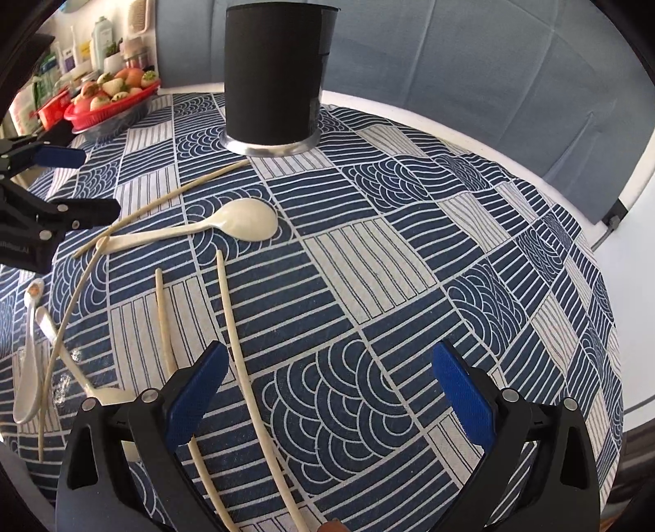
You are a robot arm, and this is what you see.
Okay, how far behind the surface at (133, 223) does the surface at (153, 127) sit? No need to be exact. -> 4 inches.
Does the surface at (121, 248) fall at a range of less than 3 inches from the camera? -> No.
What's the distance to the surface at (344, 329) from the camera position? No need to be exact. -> 6 inches.
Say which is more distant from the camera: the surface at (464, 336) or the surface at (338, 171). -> The surface at (338, 171).
